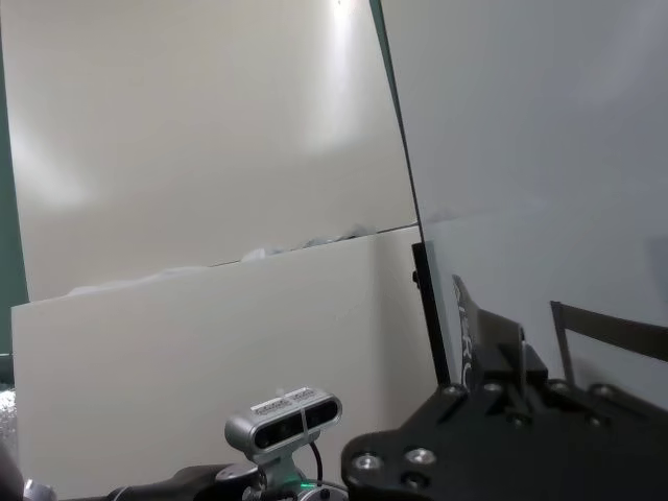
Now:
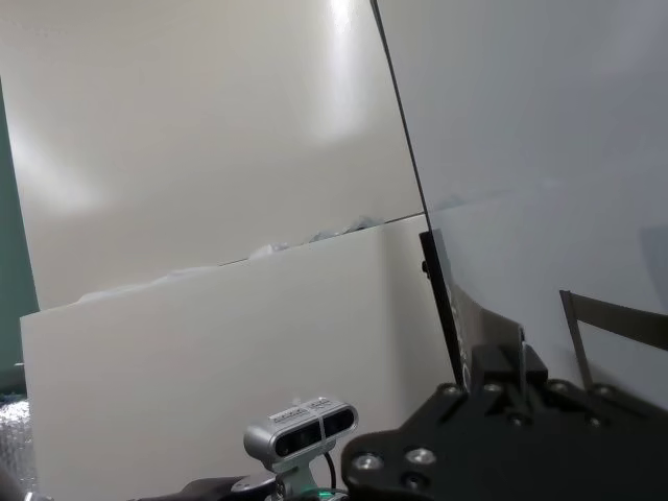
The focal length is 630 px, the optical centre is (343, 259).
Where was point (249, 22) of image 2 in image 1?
[252, 31]
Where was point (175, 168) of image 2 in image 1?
[172, 169]
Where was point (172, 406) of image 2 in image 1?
[160, 402]
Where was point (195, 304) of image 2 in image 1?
[187, 302]
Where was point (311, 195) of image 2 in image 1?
[305, 202]
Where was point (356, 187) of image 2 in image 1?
[349, 196]
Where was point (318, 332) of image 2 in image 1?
[308, 335]
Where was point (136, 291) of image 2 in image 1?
[129, 287]
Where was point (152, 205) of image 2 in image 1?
[147, 203]
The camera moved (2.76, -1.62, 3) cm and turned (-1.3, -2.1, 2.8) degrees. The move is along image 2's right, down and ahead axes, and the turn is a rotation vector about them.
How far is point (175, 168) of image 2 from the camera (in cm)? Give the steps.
Same point in image 1: (172, 169)
Lens distortion: small
Without the rotation = (172, 169) rotated by (1.3, 2.1, -2.8) degrees = (192, 163)
Disparity in x = 192 - 175 = 17 px
Pixels from centre = 192 - 343 = -151 px
Depth = (focal length × move right - pixels from centre × move ahead) / disparity = (630 × 2.76 - (-151) × 3) / 17 = (1738.8 - (-453)) / 17 = 2191.8 / 17 = 128.9 cm
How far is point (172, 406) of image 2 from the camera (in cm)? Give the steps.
Same point in image 1: (160, 402)
Lens distortion: small
Without the rotation = (160, 402) rotated by (1.3, 2.1, -2.8) degrees = (192, 394)
Disparity in x = 192 - 172 = 20 px
Pixels from centre = 192 - 343 = -151 px
Depth = (focal length × move right - pixels from centre × move ahead) / disparity = (630 × 2.76 - (-151) × 3) / 20 = (1738.8 - (-453)) / 20 = 2191.8 / 20 = 109.6 cm
